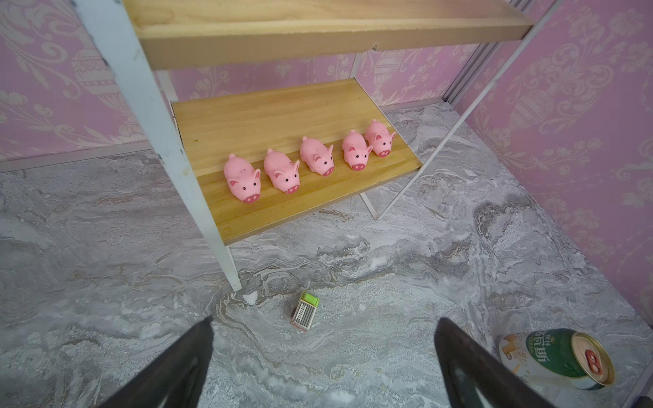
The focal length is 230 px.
the depth at the spot at x=446, y=180?
[A] 0.571 m
[B] 0.318 m
[C] 1.846 m
[D] 1.027 m
Answer:
[A]
Would the spot at x=293, y=53 be more than 0.16 m from the camera in this shot?
[A] Yes
[B] No
Answer:
[B]
How far is the spot at x=446, y=180 to the spot at x=110, y=44?
[A] 0.419 m
[B] 0.190 m
[C] 0.624 m
[D] 0.282 m
Answer:
[C]
camera to the spot at x=57, y=355 distance pls
[A] 0.437 m
[B] 0.274 m
Answer:
[B]
What's the distance to the spot at x=233, y=100 from the camera position?
[A] 0.096 m
[B] 0.053 m
[C] 0.174 m
[D] 0.317 m
Answer:
[D]
